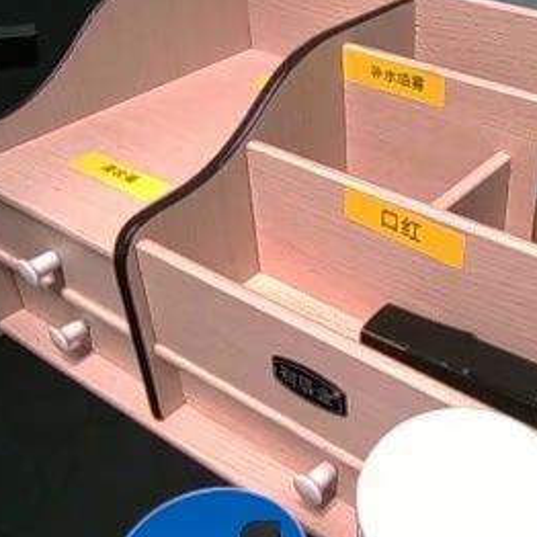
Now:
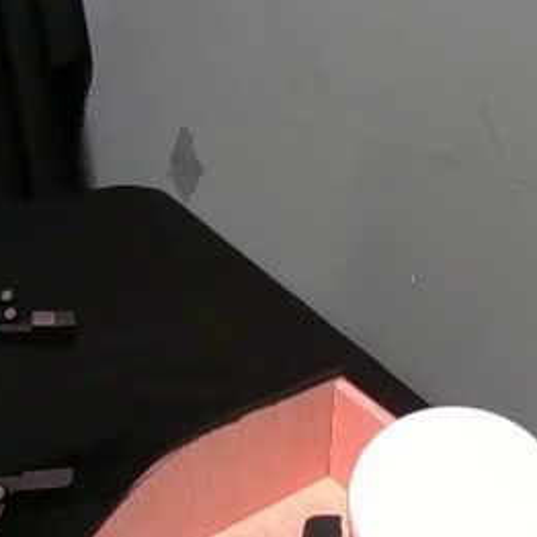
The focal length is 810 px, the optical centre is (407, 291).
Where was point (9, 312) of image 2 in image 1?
out of view
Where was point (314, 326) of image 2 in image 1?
hidden
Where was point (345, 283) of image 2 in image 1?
out of view
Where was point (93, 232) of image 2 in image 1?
out of view
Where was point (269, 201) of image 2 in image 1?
out of view
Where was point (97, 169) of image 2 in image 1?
out of view
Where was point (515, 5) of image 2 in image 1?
out of view
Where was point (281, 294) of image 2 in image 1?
hidden
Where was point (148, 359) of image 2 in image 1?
hidden
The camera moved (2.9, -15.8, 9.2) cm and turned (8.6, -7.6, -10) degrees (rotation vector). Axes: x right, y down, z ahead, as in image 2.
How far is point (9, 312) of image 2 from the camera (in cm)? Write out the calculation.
In image 1: out of view, so can't triangulate
Depth by eye ~ 35.4 cm
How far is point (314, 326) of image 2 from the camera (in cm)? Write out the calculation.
In image 1: hidden, so can't triangulate
Depth by eye ~ 64.2 cm
